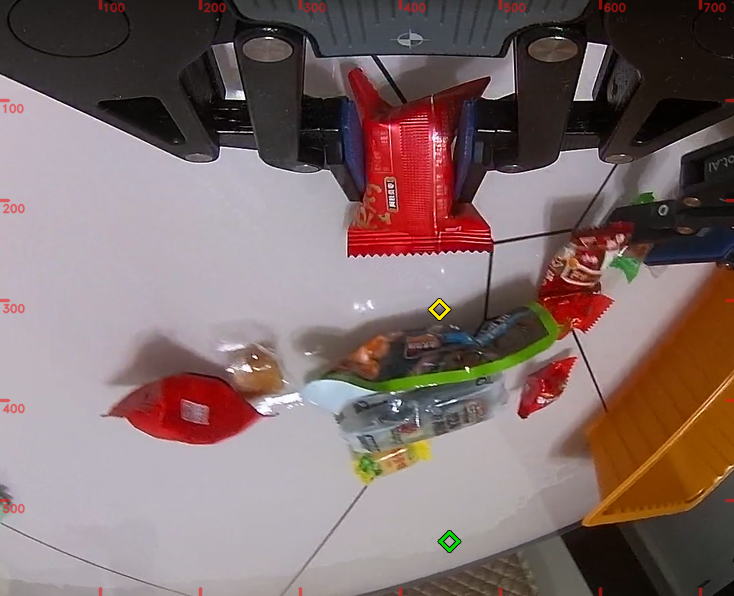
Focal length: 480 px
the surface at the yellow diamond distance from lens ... 225 mm.
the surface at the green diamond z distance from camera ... 395 mm.
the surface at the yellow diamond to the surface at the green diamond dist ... 276 mm.
